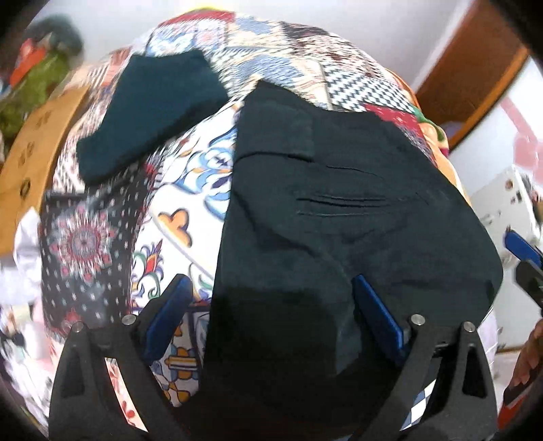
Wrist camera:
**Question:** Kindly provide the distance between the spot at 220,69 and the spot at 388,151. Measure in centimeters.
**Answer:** 35.7

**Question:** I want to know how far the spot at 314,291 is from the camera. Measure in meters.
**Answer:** 0.104

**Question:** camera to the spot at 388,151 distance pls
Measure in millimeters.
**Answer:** 170

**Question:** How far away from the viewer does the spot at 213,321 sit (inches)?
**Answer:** 3.9

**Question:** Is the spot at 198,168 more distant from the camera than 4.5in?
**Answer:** Yes

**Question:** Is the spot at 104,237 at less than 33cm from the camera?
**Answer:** Yes

